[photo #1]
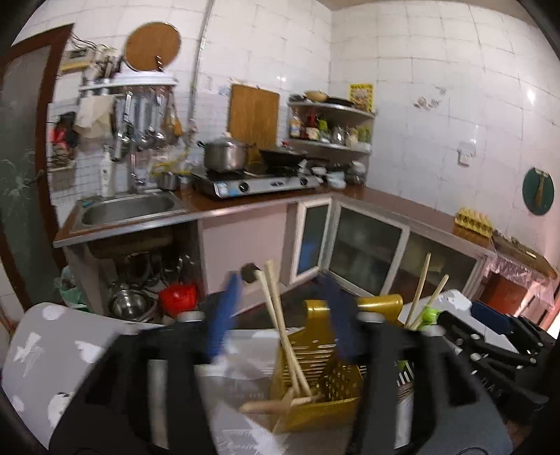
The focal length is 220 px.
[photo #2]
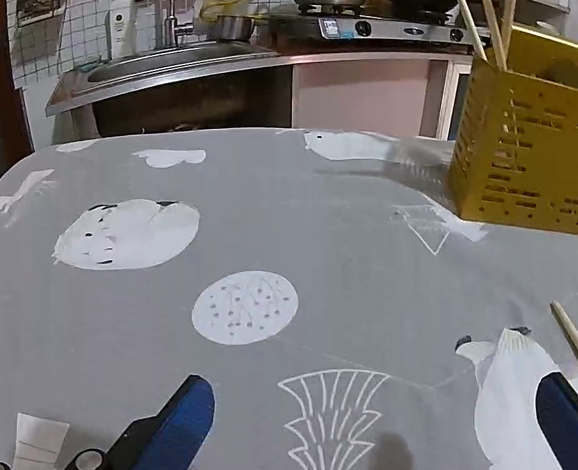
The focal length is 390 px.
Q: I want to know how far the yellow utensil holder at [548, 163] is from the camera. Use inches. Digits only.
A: 10.1
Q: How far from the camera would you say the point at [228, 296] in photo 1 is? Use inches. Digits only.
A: 3.9
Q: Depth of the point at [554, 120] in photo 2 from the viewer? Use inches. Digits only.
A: 9.3
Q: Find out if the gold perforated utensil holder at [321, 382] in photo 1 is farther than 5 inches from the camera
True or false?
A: true
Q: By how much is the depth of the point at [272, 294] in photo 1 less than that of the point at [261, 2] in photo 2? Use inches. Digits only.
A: 45.4
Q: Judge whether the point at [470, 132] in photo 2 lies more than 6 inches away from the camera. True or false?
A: true
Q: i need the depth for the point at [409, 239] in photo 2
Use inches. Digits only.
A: 10.7
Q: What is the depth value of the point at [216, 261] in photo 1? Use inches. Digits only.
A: 39.6
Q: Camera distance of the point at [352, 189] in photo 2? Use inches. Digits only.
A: 13.0
